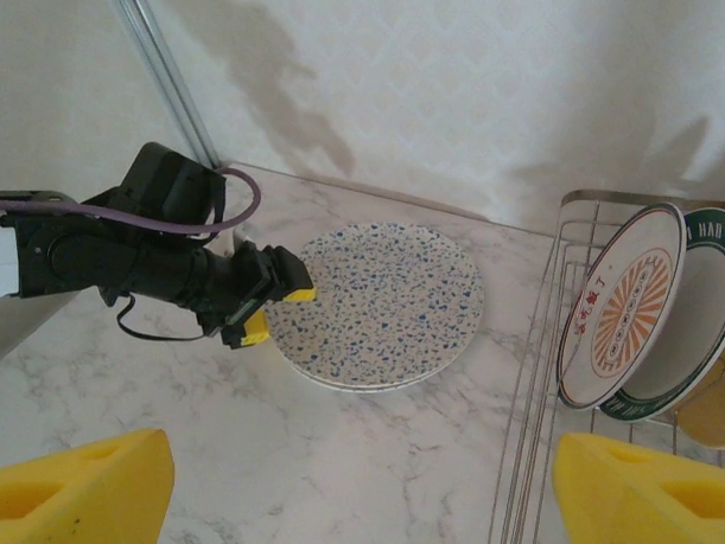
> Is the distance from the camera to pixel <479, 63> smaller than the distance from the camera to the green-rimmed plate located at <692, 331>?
No.
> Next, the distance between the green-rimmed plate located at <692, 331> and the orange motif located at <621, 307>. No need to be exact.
8 cm.
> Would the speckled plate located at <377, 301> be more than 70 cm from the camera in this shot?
No.
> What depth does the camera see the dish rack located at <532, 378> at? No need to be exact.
46 cm.
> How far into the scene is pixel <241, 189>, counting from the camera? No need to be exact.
79 cm.
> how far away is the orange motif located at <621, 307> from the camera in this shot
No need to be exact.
39 cm.
